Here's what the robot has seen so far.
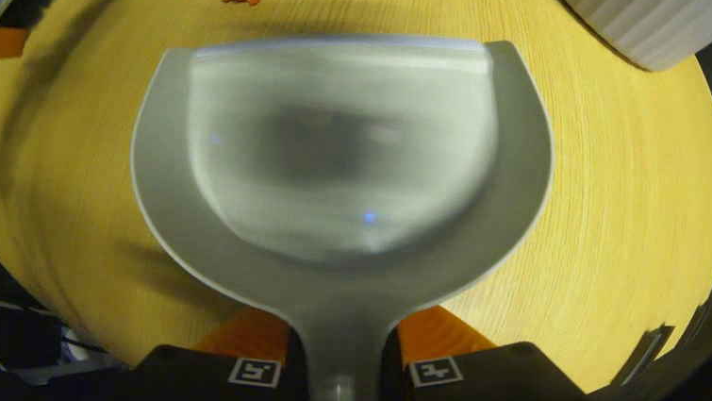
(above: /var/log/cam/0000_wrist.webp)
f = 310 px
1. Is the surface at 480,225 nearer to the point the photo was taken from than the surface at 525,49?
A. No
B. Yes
B
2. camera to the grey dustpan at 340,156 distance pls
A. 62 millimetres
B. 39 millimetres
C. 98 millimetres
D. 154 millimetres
D
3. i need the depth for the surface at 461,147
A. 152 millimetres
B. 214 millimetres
A
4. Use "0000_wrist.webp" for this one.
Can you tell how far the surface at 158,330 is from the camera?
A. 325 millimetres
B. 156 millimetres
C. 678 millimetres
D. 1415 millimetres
B
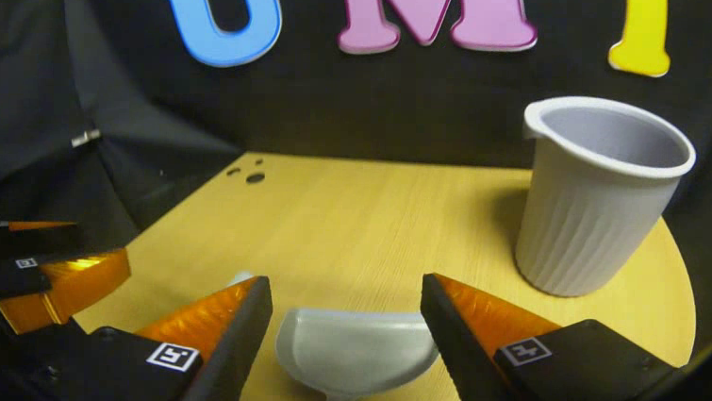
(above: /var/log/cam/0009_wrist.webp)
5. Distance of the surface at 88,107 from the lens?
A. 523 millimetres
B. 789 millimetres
A
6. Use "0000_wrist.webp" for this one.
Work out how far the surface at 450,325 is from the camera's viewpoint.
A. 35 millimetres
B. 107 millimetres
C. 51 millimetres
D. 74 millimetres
B
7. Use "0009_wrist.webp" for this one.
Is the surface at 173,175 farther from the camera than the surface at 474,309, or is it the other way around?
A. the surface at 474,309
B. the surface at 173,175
B
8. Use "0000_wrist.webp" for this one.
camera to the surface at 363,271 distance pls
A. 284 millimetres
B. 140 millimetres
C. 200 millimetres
B
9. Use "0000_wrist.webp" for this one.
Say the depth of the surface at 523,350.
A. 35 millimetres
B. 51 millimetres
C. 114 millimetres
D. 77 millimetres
D
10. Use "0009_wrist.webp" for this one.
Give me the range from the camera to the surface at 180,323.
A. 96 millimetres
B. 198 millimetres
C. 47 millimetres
A
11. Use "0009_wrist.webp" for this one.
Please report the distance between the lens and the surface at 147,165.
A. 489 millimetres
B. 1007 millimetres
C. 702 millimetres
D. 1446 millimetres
C
